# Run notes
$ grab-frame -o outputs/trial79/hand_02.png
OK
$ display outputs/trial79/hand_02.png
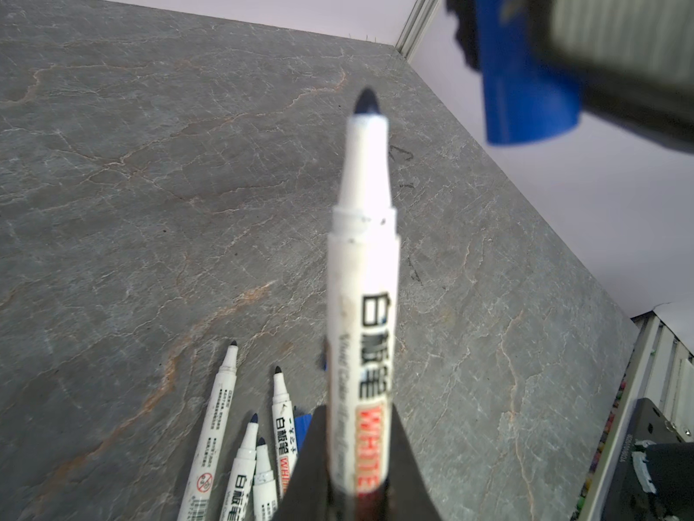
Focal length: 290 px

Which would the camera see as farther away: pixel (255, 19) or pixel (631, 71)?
pixel (255, 19)
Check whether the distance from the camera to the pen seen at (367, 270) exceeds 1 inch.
yes
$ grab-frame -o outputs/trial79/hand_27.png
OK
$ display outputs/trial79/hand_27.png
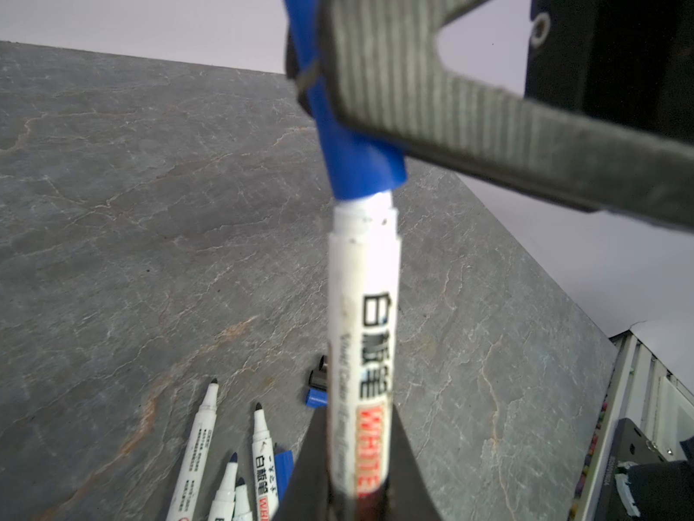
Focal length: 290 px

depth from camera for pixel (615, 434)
14.4 inches
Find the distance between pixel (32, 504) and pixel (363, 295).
9.3 inches
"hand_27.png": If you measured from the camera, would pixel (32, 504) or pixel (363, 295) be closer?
pixel (363, 295)
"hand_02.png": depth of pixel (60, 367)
7.1 inches
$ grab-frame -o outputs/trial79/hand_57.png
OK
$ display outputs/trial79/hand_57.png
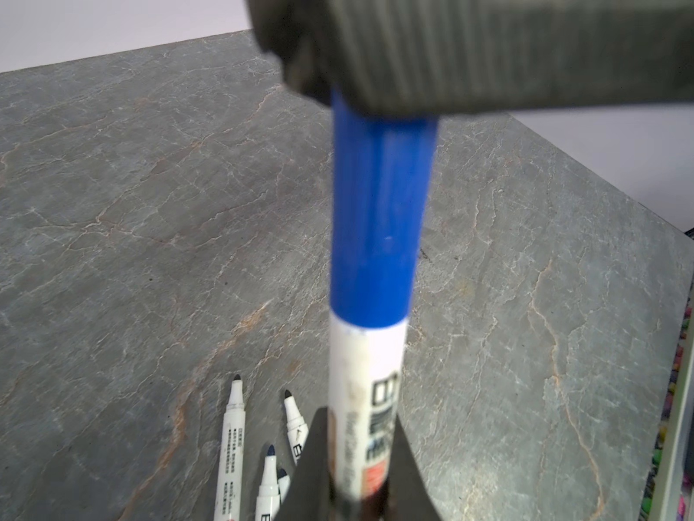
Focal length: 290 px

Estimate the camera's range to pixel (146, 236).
10.3 inches
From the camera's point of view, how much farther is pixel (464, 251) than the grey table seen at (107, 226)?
2.3 inches
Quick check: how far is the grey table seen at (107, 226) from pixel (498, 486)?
14.5 inches
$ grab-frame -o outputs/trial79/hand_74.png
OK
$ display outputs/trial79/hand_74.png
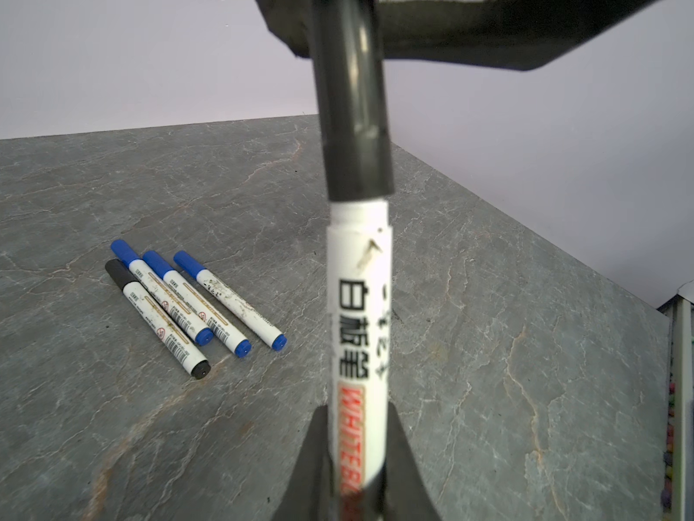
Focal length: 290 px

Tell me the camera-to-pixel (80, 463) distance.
6.9 inches
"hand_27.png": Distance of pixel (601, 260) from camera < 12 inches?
no
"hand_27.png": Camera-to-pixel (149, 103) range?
14.4 inches
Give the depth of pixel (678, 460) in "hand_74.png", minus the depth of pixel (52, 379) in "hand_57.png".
2.5 inches
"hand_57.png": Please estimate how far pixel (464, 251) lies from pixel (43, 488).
14.2 inches
